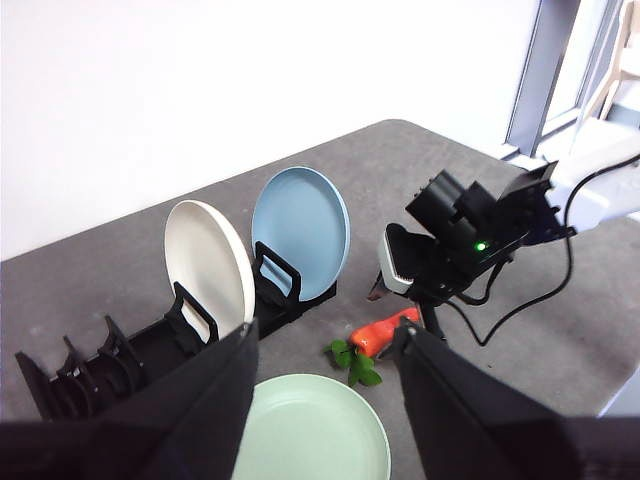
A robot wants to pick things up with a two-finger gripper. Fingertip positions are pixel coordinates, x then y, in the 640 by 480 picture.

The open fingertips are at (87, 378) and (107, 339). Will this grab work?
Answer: No

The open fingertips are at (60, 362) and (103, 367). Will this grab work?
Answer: Yes

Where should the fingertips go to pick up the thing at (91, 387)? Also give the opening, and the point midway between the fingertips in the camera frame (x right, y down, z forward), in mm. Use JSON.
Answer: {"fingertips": [[74, 374], [91, 362]], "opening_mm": 22, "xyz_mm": [-299, 157, 559]}

